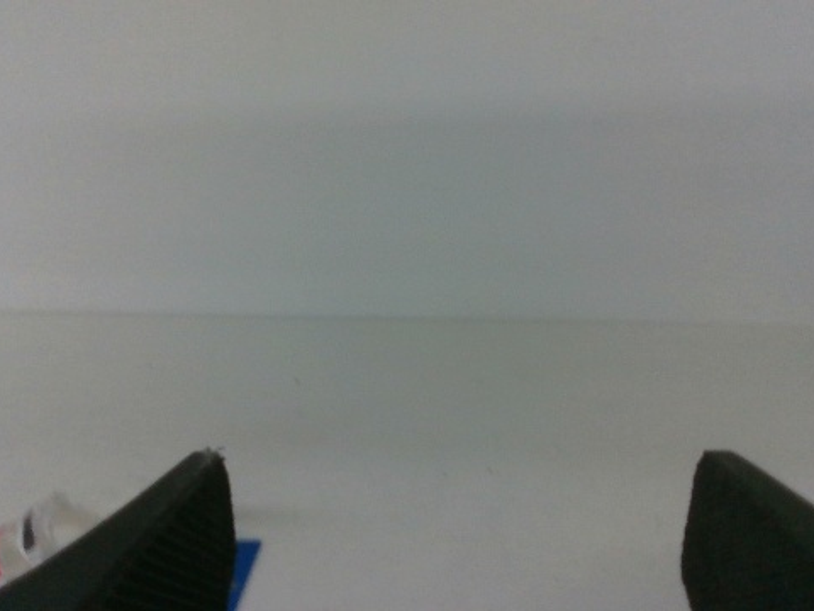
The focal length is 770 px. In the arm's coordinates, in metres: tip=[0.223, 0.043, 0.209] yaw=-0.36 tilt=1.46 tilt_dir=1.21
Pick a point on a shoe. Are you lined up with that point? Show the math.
Shoe: at (2, 555)
Going straight down, the gripper lands: below the picture
Offset right in the picture ≈ -0.224 m
Offset up in the picture ≈ 0.203 m
Picture right, in the arm's axes = (cos(yaw), sin(yaw)) = (cos(-0.36), sin(-0.36)) = (0.936, -0.352)
Picture up, in the arm's axes = (-sin(yaw), cos(yaw)) = (0.352, 0.936)
Move = offset right · picture right + offset up · picture up = -0.224 · (0.936, -0.352) + 0.203 · (0.352, 0.936) = (-0.138, 0.269) m
Target = tip + move = (0.223, 0.043) + (-0.138, 0.269) = (0.085, 0.312) m
Length of the move = √((-0.138)² + 0.269²) = 0.302 m
Lined up (within 0.02 m)? 0.302 ≥ 0.02, so no
